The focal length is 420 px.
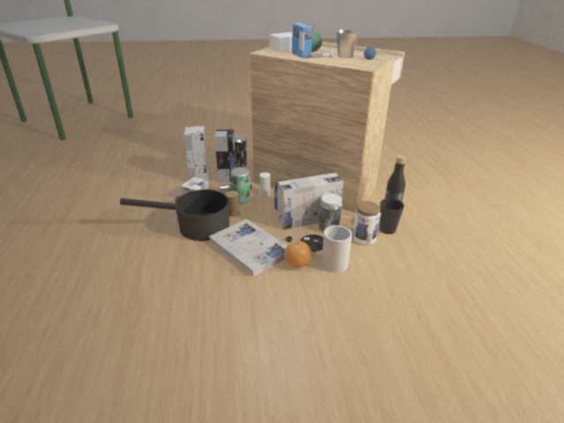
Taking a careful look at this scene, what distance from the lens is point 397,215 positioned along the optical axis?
52.68 inches

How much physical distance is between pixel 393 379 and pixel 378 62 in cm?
92.7

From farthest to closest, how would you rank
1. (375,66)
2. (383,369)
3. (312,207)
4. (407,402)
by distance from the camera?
(312,207) > (375,66) > (383,369) > (407,402)

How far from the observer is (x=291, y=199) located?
1.347 meters

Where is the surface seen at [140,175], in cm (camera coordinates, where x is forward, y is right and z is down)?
(171.0, -57.0, -14.4)

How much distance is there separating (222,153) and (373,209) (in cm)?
63.2

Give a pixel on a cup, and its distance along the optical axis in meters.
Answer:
(390,216), 1.338 meters

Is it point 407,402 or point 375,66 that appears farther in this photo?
point 375,66

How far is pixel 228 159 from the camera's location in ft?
5.306

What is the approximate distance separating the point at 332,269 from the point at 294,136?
0.507 m

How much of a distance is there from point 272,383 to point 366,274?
44.4 cm

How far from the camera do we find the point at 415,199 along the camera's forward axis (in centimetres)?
157.6

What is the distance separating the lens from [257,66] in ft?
4.646

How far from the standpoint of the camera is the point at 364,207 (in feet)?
4.240

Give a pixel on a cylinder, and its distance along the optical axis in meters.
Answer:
(233, 203), 1.436 meters

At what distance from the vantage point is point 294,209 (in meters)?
1.371

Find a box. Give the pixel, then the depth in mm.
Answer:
[304, 198], 1362 mm

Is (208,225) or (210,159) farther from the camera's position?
(210,159)

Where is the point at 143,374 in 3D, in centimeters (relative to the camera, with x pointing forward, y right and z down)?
(93.2, -30.5, 35.7)

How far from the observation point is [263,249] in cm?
127.2
